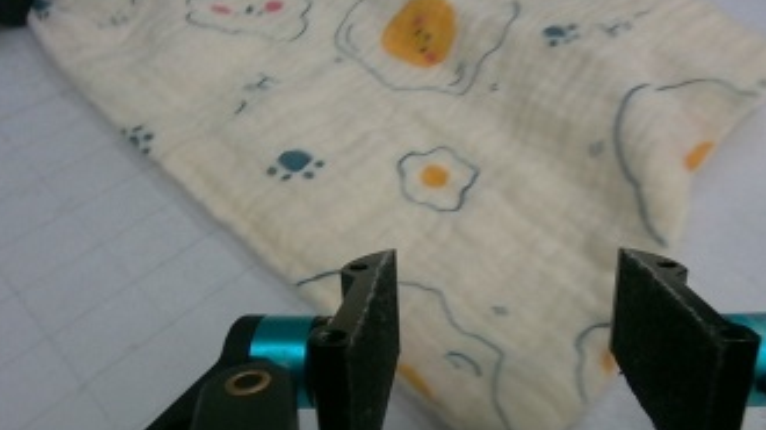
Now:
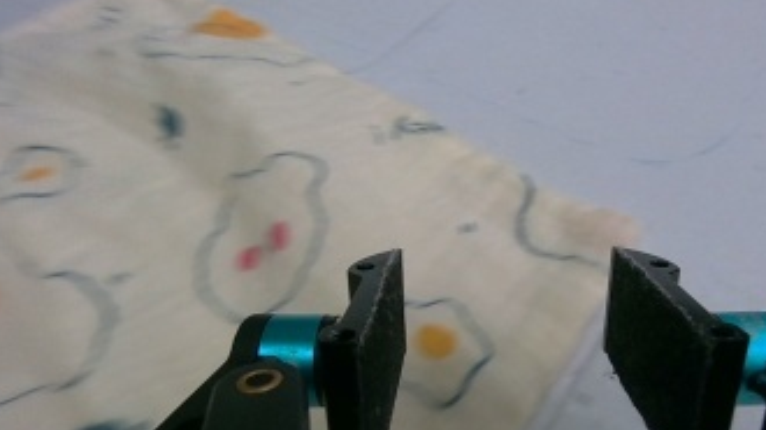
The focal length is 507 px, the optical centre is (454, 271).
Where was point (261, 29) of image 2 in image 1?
out of view
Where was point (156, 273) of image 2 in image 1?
[249, 146]
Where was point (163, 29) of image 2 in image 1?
out of view
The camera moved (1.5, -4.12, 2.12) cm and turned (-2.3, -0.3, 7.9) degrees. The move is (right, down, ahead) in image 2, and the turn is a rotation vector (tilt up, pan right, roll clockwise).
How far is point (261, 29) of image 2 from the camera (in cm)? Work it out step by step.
Match in image 1: out of view, so can't triangulate
Depth ≈ 22.4 cm
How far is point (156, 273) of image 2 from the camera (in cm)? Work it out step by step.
Match in image 1: (249, 146)
Lens distortion: small
Corrected for the turn = (249, 146) rotated by (2.3, 0.3, -7.9) degrees = (233, 154)
Shift in y = 154 - 273 = -119 px
Pixels from centre = 154 - 271 = -117 px
Depth = (focal length × move down - pixels from centre × move ahead) / shift = (507 × (-4.12) - (-117) × 2.12) / (-119) = (-2088.84 - (-248.04)) / (-119) = -1840.8 / (-119) = 15.5 cm
